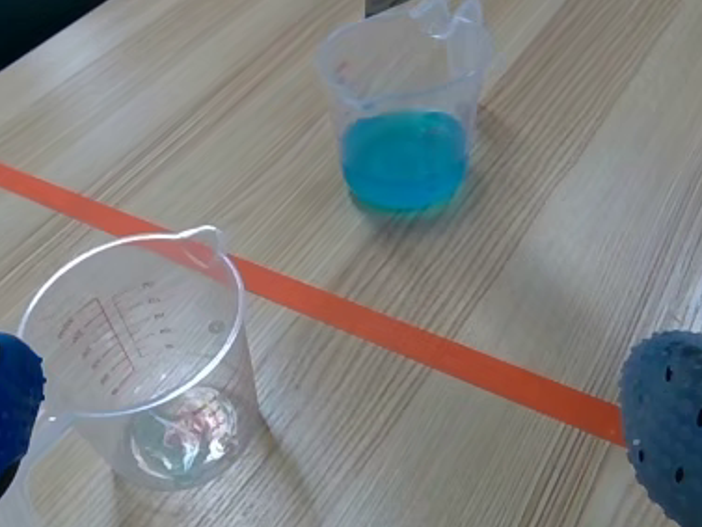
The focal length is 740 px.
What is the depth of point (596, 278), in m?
0.38
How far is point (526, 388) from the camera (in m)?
0.34
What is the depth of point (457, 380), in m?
0.35
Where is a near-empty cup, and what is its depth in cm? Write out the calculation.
Pixel: (142, 362)
Edge pixels: (44, 285), (172, 488)
Apparent span = sqrt((172 - 44)**2 + (488 - 285)**2) = 240 px
Physical span ~ 10.8 cm
Distance = focal length * physical span / apparent span = 740 * 10.8 / 240 = 33.3 cm
